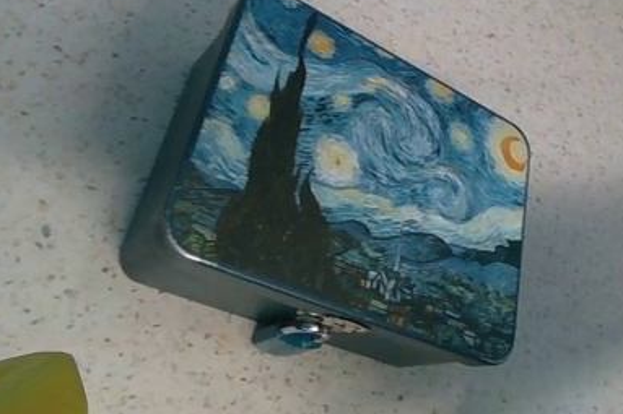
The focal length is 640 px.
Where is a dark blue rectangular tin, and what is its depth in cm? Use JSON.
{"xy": [358, 187], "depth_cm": 27.3}
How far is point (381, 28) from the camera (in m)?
0.416
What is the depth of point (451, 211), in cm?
30.0
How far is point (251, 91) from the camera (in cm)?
25.8
